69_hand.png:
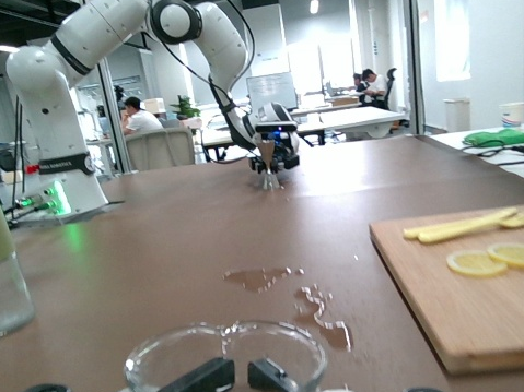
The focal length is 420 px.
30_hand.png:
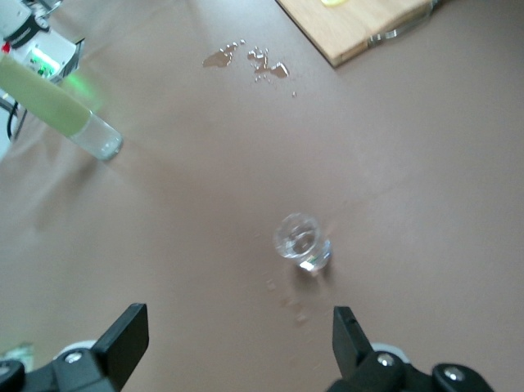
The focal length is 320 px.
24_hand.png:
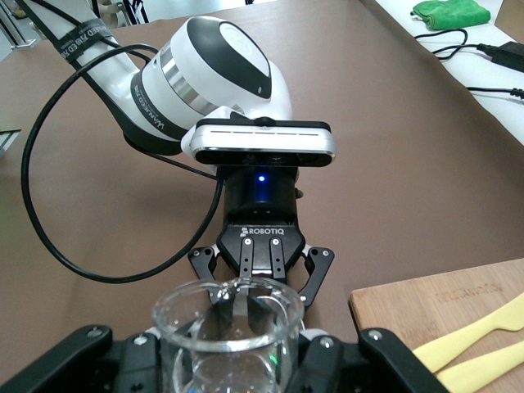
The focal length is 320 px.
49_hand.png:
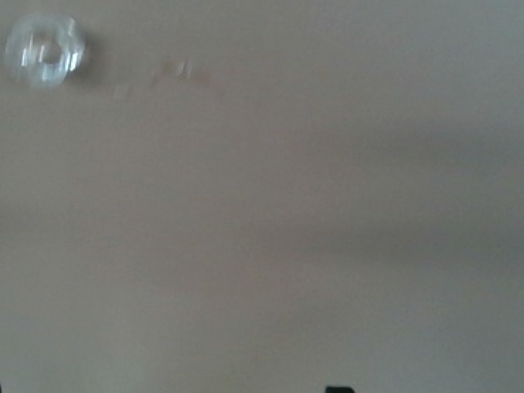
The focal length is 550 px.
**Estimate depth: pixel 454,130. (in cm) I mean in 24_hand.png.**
52.6 cm

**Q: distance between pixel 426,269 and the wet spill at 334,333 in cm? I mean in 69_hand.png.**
13.2 cm

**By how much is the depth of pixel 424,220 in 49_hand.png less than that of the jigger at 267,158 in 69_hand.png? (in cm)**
48.8 cm

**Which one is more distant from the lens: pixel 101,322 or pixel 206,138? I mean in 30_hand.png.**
Pixel 206,138

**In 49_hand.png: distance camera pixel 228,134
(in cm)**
50.1 cm

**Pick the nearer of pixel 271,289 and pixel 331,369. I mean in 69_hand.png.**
Pixel 331,369

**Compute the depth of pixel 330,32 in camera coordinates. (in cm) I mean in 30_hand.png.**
52.3 cm

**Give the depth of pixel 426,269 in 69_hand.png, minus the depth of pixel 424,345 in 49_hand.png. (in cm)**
-15.8 cm

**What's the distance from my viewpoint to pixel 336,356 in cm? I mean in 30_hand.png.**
14.2 cm

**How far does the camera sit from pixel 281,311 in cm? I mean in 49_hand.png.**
57.1 cm

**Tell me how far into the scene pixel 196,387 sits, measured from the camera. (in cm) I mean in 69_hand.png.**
12.3 cm

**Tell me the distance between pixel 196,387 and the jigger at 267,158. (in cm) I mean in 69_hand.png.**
92.4 cm

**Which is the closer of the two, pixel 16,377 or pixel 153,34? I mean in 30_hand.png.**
Pixel 16,377

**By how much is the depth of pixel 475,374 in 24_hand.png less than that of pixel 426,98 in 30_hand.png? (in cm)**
13.8 cm

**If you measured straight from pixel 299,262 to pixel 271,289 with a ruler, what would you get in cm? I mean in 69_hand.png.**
7.9 cm

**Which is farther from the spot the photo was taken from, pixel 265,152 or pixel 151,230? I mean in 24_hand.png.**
Pixel 151,230

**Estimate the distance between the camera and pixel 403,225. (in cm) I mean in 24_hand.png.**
41.2 cm

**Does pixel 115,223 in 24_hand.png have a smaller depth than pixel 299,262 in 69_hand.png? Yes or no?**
Yes

